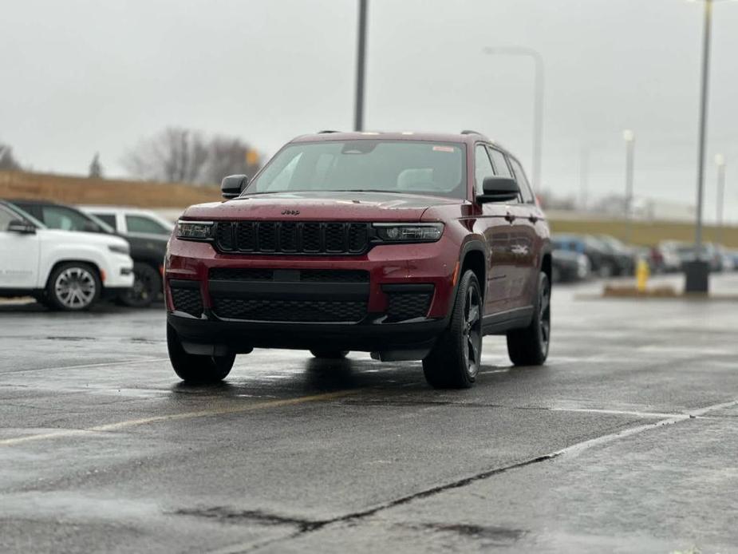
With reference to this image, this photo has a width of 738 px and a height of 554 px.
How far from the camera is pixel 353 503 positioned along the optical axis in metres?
6.20

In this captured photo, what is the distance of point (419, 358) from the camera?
34.0 ft

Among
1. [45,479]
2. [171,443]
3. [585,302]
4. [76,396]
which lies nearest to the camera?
[45,479]

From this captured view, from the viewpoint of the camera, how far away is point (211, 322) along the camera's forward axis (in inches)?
406

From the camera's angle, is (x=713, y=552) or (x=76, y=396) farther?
(x=76, y=396)

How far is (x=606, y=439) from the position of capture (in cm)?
838

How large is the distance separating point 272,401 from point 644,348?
317 inches

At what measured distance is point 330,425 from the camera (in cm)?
864

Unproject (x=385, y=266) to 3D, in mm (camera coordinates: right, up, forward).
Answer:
(112, 72, 10070)

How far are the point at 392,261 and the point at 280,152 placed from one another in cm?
258

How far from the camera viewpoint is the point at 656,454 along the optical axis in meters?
7.87

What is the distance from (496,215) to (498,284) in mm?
558

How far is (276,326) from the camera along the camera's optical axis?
10125mm

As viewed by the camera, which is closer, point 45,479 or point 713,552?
point 713,552

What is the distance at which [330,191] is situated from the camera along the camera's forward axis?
448 inches

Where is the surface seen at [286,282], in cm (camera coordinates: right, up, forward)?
(-55, -4, 1006)

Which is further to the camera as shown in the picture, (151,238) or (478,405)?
(151,238)

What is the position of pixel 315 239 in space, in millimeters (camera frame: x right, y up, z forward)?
(-359, 249, 10117)

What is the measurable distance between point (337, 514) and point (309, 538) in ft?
1.48

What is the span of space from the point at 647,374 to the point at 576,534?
24.4 feet

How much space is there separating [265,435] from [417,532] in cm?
258

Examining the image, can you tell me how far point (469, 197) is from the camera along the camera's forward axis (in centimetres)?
1152

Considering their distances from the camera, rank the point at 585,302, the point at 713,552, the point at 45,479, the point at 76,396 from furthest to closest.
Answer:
1. the point at 585,302
2. the point at 76,396
3. the point at 45,479
4. the point at 713,552
